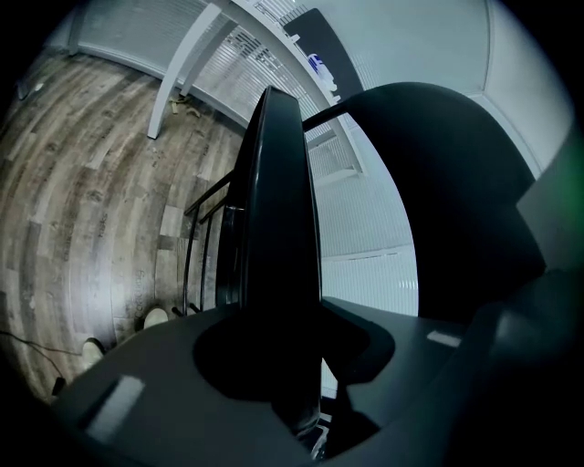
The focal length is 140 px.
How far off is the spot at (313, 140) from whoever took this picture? The camera is 123.5 centimetres from the spot at (313, 140).
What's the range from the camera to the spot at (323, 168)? The camera is 123.4 centimetres from the spot at (323, 168).
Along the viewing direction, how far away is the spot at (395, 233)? 78.0 centimetres or so.
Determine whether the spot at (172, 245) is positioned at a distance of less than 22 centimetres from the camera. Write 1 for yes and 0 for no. 0
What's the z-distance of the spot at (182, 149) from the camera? It's 60.9 centimetres away.
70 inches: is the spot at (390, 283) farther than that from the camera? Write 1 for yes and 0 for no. 0
